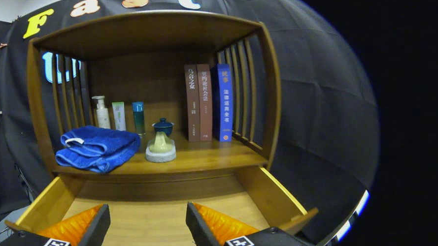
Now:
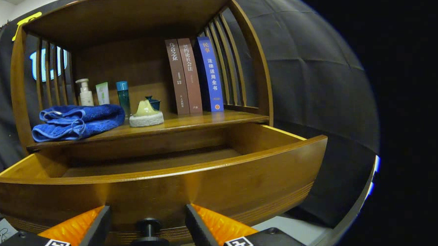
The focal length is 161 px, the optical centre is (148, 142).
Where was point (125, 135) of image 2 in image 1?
[143, 173]
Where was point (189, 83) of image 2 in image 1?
[203, 113]
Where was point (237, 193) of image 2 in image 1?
hidden
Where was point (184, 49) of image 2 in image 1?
[202, 77]
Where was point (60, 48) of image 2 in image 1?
[76, 60]
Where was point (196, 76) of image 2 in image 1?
[210, 106]
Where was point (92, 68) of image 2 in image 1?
[108, 80]
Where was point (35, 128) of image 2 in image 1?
[58, 153]
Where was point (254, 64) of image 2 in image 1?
[268, 109]
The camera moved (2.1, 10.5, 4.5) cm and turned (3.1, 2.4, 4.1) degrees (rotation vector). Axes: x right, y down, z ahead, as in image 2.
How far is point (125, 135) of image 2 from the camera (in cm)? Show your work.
In image 1: (143, 173)
Lens distortion: too large to triangulate
Depth by eye ≈ 27.7 cm
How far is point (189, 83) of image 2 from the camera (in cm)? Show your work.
In image 1: (203, 113)
Lens distortion: too large to triangulate
Depth by eye ≈ 41.6 cm
